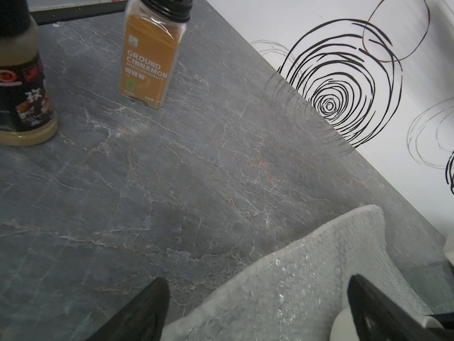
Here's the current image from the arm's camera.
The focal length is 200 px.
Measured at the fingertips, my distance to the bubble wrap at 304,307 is 15 cm.
